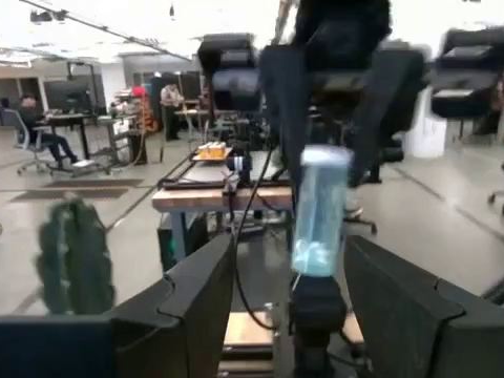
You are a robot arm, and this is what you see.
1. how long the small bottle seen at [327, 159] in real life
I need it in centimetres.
5.5 cm
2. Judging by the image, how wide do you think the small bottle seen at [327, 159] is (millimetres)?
19 mm
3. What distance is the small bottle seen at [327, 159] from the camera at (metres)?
0.141 m
